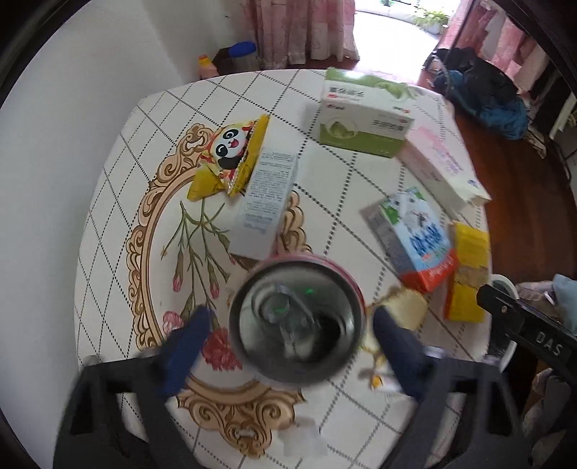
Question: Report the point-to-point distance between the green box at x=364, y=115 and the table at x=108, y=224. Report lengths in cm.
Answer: 33.1

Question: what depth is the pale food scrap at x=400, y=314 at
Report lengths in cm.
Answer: 16.6

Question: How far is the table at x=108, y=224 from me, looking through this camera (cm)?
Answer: 22.6

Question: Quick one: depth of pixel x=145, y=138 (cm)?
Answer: 25.5

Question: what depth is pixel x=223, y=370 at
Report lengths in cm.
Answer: 17.7

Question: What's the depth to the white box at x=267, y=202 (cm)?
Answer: 17.7

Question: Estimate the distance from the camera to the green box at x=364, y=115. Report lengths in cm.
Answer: 16.5

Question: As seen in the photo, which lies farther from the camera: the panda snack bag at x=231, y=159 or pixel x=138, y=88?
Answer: pixel x=138, y=88

